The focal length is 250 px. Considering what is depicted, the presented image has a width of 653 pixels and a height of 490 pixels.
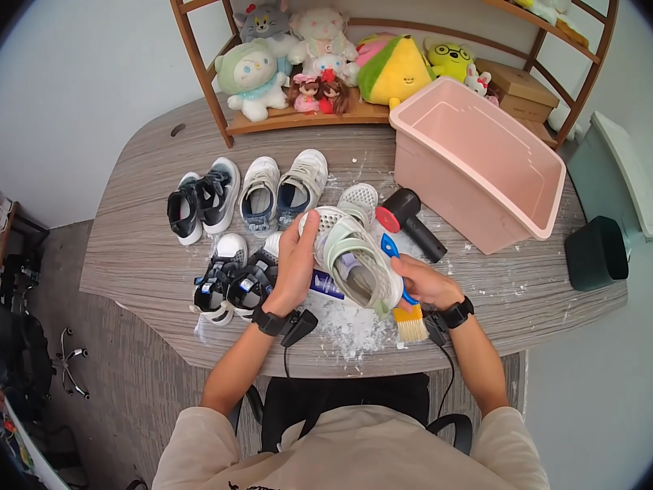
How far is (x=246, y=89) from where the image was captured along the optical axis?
0.482 m

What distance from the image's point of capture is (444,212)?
461 mm

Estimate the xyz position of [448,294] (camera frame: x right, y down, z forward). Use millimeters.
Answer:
(184, 74, 341)

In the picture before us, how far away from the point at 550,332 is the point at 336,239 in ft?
1.757

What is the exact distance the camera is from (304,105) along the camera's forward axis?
0.532 m

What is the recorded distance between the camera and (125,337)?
1.172m

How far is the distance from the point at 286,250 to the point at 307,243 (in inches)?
1.40

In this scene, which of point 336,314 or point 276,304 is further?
point 336,314

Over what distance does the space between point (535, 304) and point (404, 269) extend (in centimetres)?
38.4

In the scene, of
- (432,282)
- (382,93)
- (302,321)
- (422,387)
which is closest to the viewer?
(432,282)

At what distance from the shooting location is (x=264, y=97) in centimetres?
52.0

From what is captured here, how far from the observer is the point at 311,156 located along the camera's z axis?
50.0 cm

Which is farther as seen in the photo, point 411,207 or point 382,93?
point 382,93

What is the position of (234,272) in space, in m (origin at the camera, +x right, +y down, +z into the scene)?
(-0.164, 0.048, 0.423)

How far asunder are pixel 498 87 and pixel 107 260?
1.185 metres

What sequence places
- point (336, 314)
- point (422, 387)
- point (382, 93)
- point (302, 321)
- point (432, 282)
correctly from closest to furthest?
point (432, 282) < point (302, 321) < point (336, 314) < point (382, 93) < point (422, 387)

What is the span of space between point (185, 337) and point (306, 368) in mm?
258

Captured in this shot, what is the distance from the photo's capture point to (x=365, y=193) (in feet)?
1.533

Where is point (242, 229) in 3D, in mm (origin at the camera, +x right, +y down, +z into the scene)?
(-176, -33, 505)

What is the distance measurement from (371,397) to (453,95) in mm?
695

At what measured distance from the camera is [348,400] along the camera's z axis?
49.0cm

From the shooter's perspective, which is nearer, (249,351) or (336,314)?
(249,351)

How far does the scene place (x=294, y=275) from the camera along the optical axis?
0.339 meters
